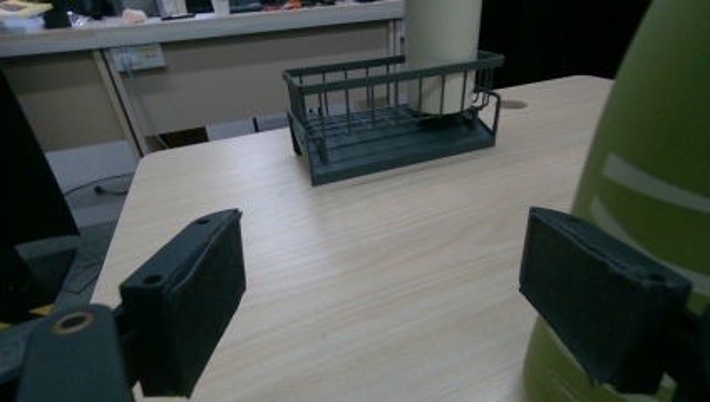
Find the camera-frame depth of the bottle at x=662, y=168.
I'd say 9.3 cm.

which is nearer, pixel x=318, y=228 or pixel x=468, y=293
That would be pixel x=468, y=293.

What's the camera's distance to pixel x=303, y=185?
Looks like 39.1 cm.

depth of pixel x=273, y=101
Estimated at 164.5 cm.

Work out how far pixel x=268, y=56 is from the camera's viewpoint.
153.9 cm.

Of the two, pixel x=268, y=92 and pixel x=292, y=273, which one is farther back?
Pixel x=268, y=92 is further.

